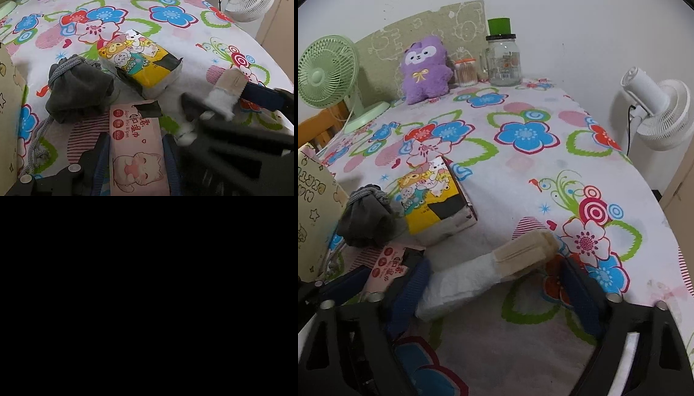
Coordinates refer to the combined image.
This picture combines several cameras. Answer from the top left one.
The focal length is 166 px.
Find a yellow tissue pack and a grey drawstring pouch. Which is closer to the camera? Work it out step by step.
Yellow tissue pack: pixel (141, 65), depth ≈ 14.5 cm
Grey drawstring pouch: pixel (79, 89), depth ≈ 12.2 cm
Compare the depths: 12.2 < 14.5
Closer: grey drawstring pouch
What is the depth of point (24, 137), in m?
0.13
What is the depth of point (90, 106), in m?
0.13
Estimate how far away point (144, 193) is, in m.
0.10
